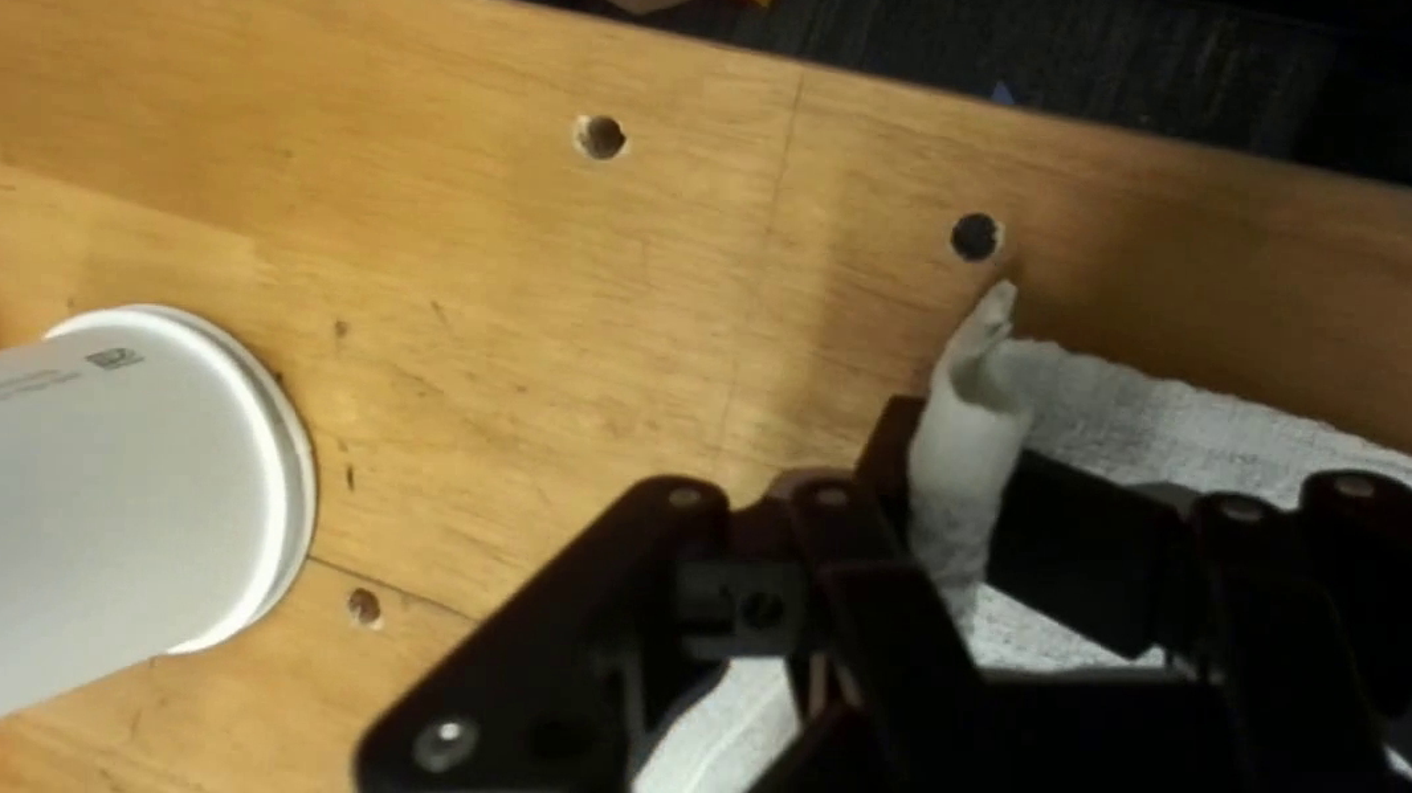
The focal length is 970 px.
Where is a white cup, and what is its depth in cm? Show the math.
Location: (107, 477)
Endpoints: (13, 350), (125, 665)
Size in the image = √((125 − 13)² + (665 − 350)²) = 334 px
Physical size ≈ 7.2 cm
Distance = focal length × physical size ÷ size in the image = 970 × 7.2 ÷ 334 = 20.9 cm
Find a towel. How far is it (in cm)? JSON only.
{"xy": [1138, 426], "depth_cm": 17.9}
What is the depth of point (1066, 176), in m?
0.18
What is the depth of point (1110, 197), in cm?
18.1
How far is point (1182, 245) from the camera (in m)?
0.18
